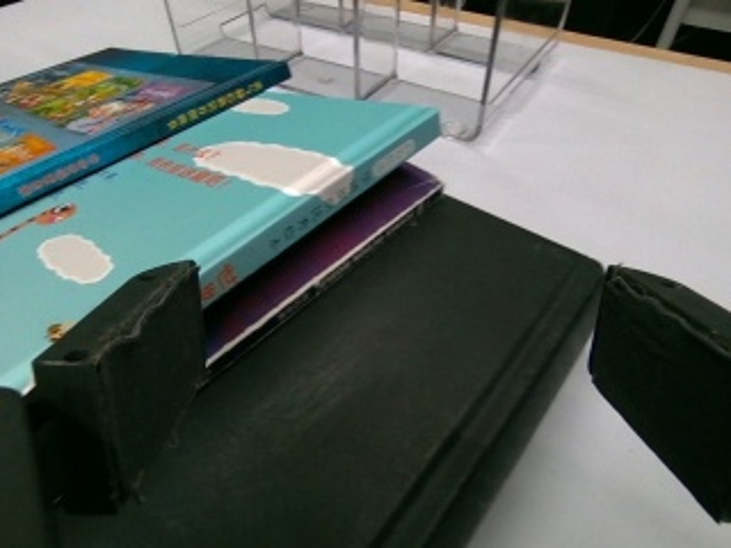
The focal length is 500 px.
> From the camera's point of view, is the dark blue picture book at (x=44, y=113) more than 0.5 m away? Yes or no?
No.
> From the camera's point of view, is point (x=199, y=44) more than 0.7 m away? Yes or no?
No.
> From the camera's point of view, is the black book at (x=387, y=387) more than 0.18 m away? Yes or no?
No.
> From the camera's point of view, is point (x=672, y=174) more than 0.1 m away? Yes or no?
Yes.
> From the camera's point of view, is point (x=558, y=60) more than 0.5 m away? Yes or no?
No.
> From the camera's point of view, is point (x=528, y=33) more than 0.61 m away? Yes or no?
No.
> Tell me which of point (x=241, y=519) and point (x=553, y=450) sits nearer to the lens.
It's point (x=241, y=519).
